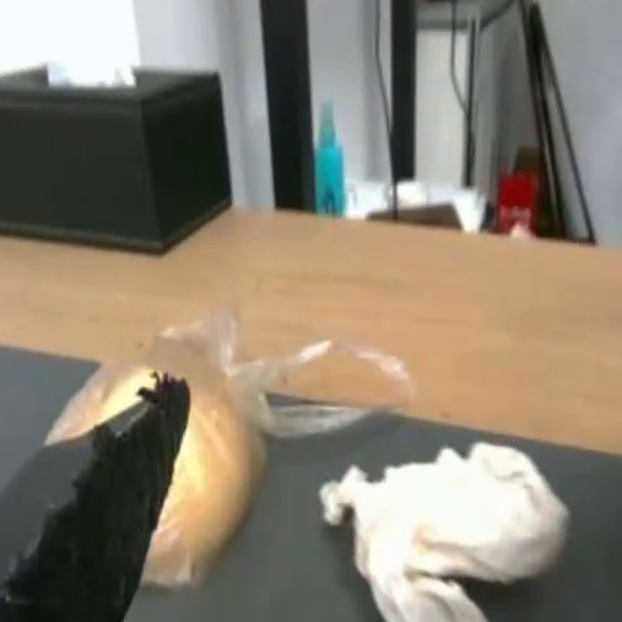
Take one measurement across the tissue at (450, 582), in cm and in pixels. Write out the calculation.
Actual size: about 7.2 cm
Opposite edges: (384, 621), (568, 514)
Size in the image = sqrt((568 - 384)^2 + (621 - 514)^2) = 213 px
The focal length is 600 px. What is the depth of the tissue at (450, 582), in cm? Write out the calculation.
Distance from the camera = focal length * actual size / size in the image = 600 * 7.2 / 213 = 20.3 cm
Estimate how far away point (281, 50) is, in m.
0.66
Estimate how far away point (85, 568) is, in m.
0.09
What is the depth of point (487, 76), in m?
1.77
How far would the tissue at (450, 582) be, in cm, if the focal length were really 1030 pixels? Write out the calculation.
Distance from the camera = focal length * actual size / size in the image = 1030 * 7.2 / 213 = 34.8 cm
